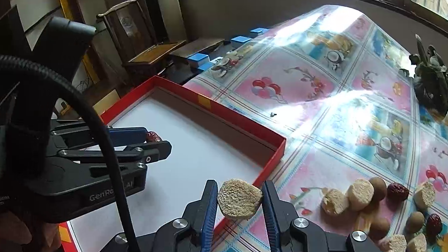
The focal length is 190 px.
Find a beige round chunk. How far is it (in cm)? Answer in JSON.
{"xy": [239, 199], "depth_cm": 11.1}
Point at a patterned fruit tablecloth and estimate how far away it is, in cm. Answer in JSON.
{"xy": [297, 84], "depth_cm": 29.3}
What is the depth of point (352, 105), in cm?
26.0
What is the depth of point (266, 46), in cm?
33.3
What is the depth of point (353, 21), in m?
0.349
